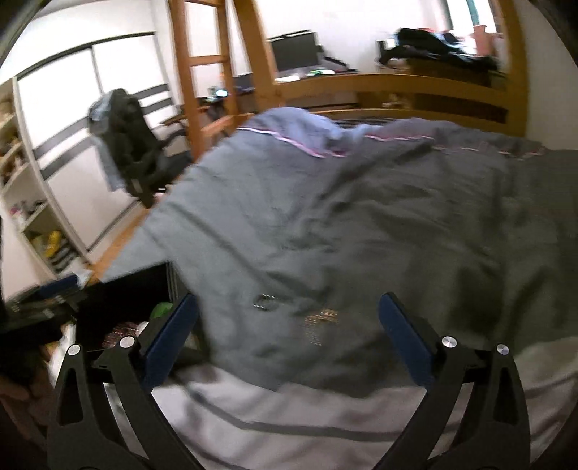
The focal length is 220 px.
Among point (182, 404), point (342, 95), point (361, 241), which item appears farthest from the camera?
point (342, 95)

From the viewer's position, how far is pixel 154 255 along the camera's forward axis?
316mm

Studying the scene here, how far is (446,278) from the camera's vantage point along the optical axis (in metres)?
0.190

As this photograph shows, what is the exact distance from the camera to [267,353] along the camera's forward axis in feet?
0.685

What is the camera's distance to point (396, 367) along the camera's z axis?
167mm

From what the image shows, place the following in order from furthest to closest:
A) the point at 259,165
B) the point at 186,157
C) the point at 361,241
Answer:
the point at 186,157 > the point at 259,165 > the point at 361,241

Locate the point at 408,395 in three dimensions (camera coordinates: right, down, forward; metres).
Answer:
(0.109, 0.148, 0.143)

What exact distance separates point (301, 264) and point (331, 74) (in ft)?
5.455

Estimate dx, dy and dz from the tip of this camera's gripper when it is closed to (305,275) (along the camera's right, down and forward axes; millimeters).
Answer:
(18, 12, 129)

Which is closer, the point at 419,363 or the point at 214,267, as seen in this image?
the point at 419,363

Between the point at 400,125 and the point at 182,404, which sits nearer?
the point at 182,404

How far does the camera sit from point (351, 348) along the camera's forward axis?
0.185 metres

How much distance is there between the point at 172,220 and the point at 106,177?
3.835 ft

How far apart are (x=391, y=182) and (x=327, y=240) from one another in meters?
0.156

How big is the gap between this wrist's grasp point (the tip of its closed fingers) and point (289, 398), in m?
0.117

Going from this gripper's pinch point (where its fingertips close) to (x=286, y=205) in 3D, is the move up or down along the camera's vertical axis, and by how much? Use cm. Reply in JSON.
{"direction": "up", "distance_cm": 8.5}

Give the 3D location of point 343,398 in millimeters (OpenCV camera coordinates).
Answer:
(48, 145, 154)

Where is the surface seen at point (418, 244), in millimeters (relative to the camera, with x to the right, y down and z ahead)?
(163, 13, 248)

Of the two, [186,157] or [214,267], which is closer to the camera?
[214,267]

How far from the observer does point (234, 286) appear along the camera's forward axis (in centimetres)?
27.4

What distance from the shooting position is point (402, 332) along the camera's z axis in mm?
79

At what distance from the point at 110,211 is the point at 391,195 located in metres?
2.210

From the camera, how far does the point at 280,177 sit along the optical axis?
0.444m

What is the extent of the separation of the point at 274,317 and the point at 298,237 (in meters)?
0.128

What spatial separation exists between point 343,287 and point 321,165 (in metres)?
0.307

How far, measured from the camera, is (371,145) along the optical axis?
16.99 inches

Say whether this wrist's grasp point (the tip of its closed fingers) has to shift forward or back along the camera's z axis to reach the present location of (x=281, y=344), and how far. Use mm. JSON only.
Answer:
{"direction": "forward", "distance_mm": 83}
